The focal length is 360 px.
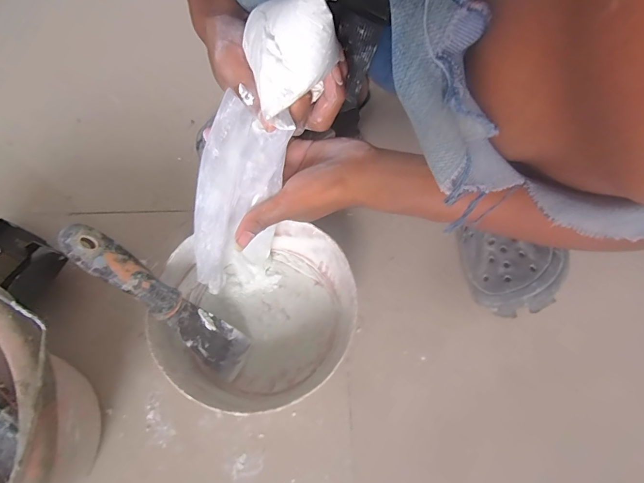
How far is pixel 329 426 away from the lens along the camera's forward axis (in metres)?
0.374

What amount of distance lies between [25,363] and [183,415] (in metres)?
0.179

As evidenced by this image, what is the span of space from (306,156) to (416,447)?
1.019 feet

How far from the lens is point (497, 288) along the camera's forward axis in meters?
0.385

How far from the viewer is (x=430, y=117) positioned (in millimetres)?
141

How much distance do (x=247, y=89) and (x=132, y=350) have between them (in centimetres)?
30.5

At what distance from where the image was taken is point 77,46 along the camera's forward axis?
66.7 centimetres

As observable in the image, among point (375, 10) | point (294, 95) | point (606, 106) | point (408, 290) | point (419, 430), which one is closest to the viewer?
point (606, 106)

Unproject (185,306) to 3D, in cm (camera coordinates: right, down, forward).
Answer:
(-13.2, 6.3, 35.7)

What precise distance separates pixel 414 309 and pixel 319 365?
0.419ft

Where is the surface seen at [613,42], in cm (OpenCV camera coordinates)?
(6.9, -4.7, 8.5)

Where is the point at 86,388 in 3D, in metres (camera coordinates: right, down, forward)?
(-0.237, 0.148, 0.376)

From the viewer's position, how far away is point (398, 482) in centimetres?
35.8

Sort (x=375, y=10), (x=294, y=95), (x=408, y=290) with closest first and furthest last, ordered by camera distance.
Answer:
(x=294, y=95) < (x=375, y=10) < (x=408, y=290)

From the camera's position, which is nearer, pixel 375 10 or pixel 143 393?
pixel 375 10

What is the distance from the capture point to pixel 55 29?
25.44 inches

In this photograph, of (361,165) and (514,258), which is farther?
(514,258)

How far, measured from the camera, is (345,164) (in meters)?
0.300

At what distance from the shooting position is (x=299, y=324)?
1.344ft

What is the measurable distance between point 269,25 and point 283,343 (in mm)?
302

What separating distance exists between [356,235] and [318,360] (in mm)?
149

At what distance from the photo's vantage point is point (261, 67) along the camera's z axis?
25.2 centimetres

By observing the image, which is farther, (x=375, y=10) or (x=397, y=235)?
(x=397, y=235)
